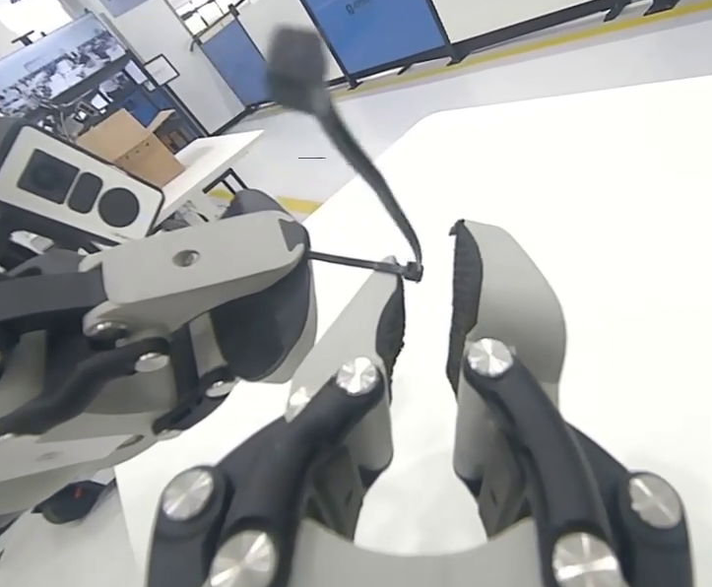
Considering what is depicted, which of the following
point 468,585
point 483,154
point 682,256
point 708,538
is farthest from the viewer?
point 483,154

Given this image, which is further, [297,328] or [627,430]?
[627,430]

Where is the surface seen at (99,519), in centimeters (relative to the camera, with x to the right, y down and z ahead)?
(-76.9, 70.5, 169.8)

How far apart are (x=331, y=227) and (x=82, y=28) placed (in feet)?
14.323

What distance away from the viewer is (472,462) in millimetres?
90

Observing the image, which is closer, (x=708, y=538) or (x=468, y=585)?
(x=468, y=585)

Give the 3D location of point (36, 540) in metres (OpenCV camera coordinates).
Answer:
(-1.014, 0.808, 1.837)

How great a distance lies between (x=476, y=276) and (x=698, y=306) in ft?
0.666

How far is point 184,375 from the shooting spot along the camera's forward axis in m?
0.148

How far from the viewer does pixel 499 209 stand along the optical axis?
15.41 inches

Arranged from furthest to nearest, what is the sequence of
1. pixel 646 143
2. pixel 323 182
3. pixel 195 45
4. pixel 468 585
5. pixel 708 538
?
pixel 195 45 → pixel 323 182 → pixel 646 143 → pixel 708 538 → pixel 468 585

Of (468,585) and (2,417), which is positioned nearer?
(468,585)

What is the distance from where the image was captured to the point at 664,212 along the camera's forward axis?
0.885 ft

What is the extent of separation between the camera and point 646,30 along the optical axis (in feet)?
5.796

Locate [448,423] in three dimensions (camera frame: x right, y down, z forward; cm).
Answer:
(6.1, 8.1, 27.8)

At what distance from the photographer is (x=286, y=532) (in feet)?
0.223

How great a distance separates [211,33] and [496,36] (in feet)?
10.359

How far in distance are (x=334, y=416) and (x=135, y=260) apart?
0.074 meters

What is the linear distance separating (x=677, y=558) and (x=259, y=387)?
396 mm

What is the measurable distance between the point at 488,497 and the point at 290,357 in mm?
72

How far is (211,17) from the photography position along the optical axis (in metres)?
4.796

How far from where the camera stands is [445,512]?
0.801 feet

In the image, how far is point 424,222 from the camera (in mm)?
453
